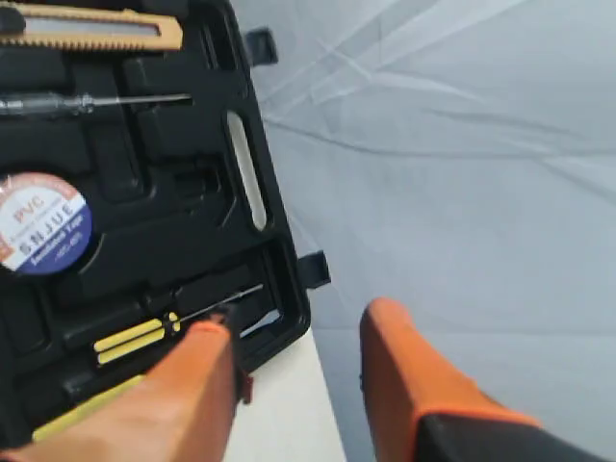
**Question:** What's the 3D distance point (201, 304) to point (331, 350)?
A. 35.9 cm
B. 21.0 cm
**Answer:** B. 21.0 cm

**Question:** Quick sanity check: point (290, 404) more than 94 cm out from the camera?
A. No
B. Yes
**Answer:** A. No

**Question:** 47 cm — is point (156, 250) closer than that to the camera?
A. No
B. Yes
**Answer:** B. Yes

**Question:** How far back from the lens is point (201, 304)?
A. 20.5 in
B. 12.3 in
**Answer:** B. 12.3 in

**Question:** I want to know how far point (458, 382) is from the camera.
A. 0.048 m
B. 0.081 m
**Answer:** B. 0.081 m

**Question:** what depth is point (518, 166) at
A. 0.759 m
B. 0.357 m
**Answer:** B. 0.357 m

